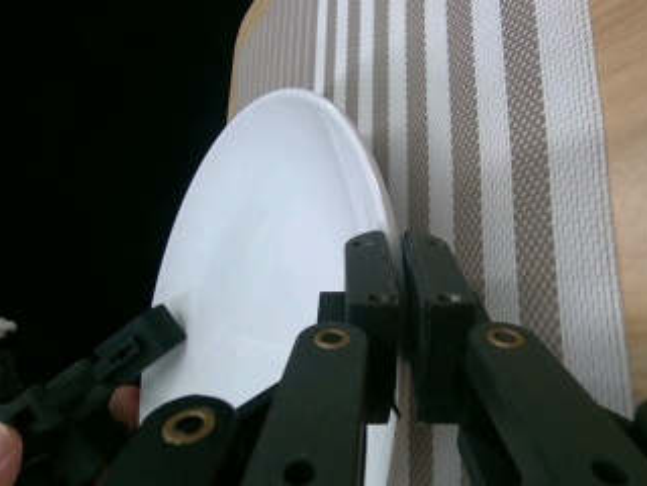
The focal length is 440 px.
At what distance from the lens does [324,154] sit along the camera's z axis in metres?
0.168

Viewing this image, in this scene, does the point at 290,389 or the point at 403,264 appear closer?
the point at 290,389

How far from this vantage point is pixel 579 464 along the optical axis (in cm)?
4.4

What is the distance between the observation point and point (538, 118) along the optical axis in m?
0.114

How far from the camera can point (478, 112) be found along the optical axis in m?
0.134

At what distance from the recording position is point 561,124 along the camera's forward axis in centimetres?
10.8

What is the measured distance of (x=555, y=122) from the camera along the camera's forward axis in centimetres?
10.9

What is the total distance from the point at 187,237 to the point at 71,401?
94 millimetres

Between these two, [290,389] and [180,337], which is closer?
[290,389]

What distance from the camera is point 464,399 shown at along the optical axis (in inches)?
2.88

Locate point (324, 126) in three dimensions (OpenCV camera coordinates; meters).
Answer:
(0.001, -0.042, 0.160)

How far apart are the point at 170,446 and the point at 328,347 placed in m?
0.025

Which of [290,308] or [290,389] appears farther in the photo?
[290,308]

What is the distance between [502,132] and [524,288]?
0.151ft

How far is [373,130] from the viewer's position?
18.6 centimetres

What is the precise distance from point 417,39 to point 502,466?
0.153m

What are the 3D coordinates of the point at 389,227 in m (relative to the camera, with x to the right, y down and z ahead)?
(0.016, -0.004, 0.105)
